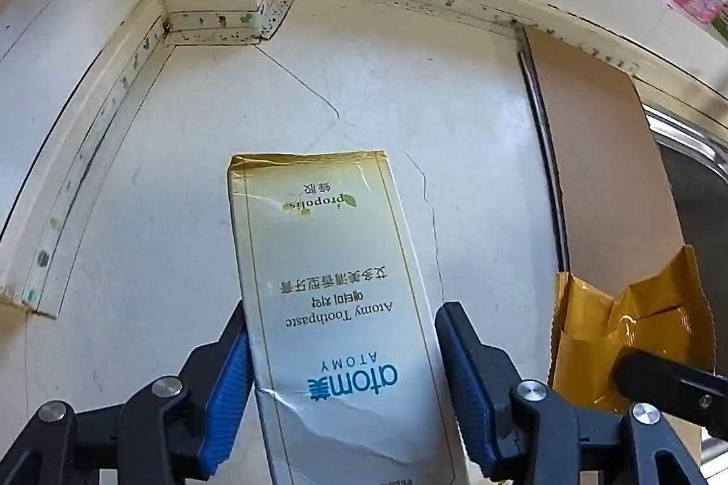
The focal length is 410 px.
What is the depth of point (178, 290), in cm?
21.8
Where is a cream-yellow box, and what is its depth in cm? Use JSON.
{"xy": [354, 403], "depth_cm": 9.4}
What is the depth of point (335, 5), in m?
0.36
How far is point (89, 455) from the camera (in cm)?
6.0
